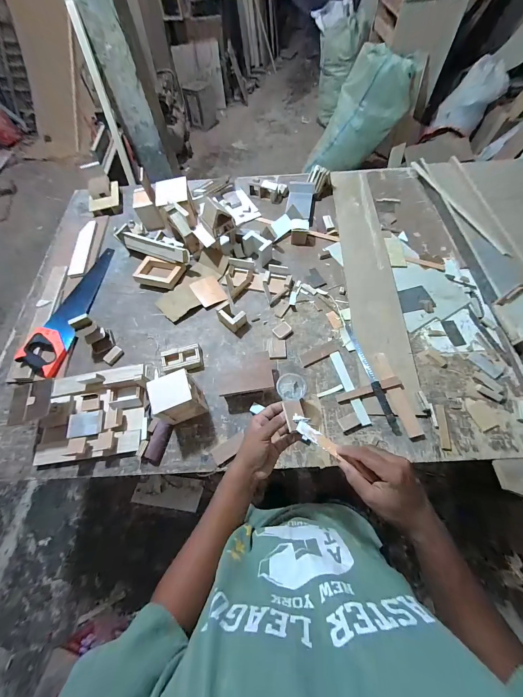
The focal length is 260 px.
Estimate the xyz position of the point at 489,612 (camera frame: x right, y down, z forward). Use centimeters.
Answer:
(26.9, 31.2, 30.2)

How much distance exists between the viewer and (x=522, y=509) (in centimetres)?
117.3

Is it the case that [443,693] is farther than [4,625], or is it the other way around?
[4,625]

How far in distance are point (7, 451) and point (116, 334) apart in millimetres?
421

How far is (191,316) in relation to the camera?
85.1 centimetres

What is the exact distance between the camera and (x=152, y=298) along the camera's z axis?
89.6 cm

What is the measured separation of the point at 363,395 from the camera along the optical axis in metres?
0.692

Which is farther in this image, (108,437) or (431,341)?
(431,341)

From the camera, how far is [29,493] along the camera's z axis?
1.469 m

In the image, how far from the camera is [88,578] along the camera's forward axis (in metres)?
1.277

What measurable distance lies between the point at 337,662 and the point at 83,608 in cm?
170.2

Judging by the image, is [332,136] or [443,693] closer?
[443,693]

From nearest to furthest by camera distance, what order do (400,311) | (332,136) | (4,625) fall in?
1. (400,311)
2. (4,625)
3. (332,136)

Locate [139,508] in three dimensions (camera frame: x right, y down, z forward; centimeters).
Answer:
(-64.8, 84.9, 135.8)

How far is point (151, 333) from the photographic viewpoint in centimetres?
83.9

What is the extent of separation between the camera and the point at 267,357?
2.261 ft

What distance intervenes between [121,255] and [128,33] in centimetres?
108.4

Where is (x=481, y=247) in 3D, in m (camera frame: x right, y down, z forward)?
(0.760, -0.347, 0.880)

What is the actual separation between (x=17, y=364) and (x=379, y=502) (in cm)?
102.9

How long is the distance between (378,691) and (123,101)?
2.145m

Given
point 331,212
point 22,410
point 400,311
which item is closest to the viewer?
point 22,410

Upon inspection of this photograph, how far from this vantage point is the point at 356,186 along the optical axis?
3.647ft

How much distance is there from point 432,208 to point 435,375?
0.749 metres
